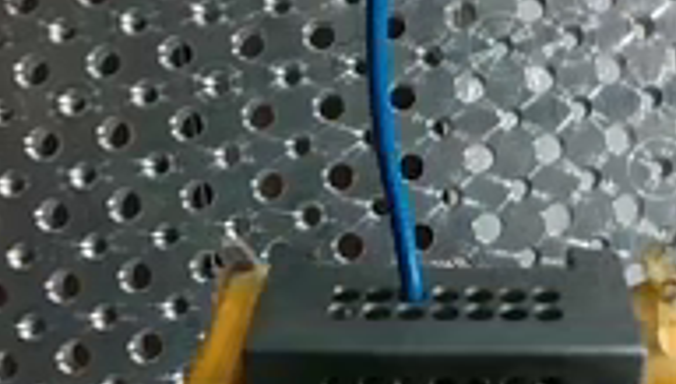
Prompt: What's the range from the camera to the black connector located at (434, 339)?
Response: roughly 11.3 cm

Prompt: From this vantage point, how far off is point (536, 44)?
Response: roughly 29.5 cm

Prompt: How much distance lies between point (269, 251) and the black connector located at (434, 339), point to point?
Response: roughly 18.8 cm

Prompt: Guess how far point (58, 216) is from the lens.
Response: roughly 30.7 cm

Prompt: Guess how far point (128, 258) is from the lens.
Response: roughly 30.2 cm

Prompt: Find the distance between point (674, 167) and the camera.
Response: roughly 29.1 cm

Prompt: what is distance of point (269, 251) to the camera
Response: roughly 29.9 cm

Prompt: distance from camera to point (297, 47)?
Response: roughly 30.0 cm

